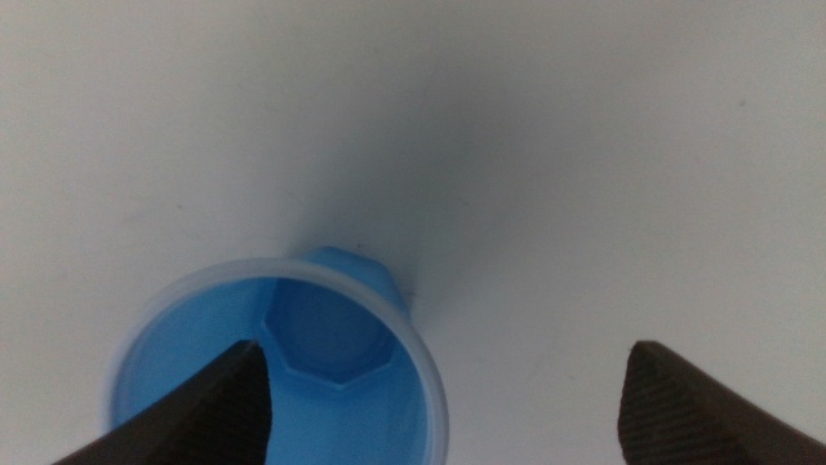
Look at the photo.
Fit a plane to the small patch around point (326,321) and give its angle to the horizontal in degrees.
about 0°

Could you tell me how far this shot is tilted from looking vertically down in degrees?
about 7°

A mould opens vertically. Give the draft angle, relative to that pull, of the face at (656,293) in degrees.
about 90°

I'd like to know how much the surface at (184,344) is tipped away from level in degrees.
about 88°

